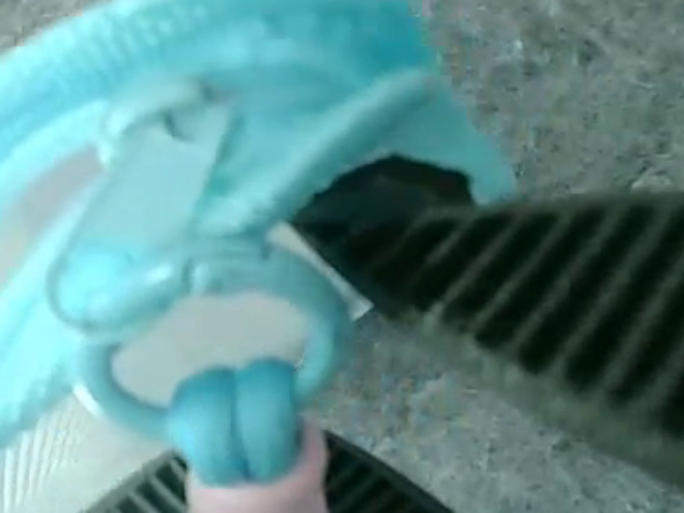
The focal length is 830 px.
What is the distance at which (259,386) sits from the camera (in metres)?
0.10

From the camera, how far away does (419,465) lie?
25.8 cm

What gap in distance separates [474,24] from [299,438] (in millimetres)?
208

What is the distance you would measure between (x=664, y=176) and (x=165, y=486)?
0.642ft

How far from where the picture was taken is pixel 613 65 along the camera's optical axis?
263mm

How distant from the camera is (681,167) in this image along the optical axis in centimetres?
25.3

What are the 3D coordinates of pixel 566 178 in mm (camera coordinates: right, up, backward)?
(69, 24, -261)

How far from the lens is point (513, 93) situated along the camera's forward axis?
0.885ft

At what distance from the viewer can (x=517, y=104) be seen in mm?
269

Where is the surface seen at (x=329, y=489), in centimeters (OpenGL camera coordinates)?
(-0.2, -3.1, -10.9)

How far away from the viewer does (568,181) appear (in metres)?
0.26

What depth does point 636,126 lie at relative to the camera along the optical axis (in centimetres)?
25.8

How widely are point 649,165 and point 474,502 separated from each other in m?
0.12

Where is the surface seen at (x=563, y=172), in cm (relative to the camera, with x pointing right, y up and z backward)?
(6.8, 2.6, -26.1)

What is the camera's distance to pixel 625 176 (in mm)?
256
